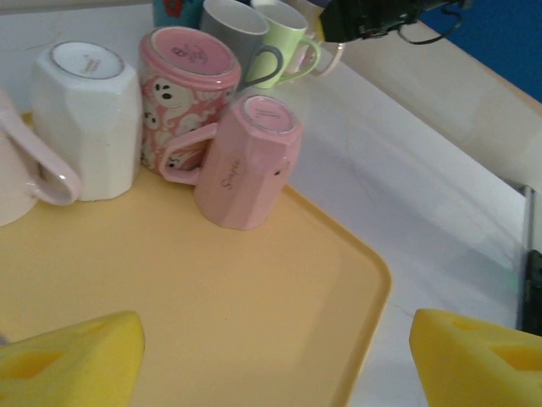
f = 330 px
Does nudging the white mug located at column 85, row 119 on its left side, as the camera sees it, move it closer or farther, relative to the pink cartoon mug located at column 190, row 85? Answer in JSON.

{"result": "closer"}

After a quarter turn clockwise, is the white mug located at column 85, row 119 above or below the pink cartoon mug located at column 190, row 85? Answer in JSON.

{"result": "above"}

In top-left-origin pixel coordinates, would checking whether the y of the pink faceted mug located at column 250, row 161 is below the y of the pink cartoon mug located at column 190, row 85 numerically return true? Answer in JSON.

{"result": "no"}

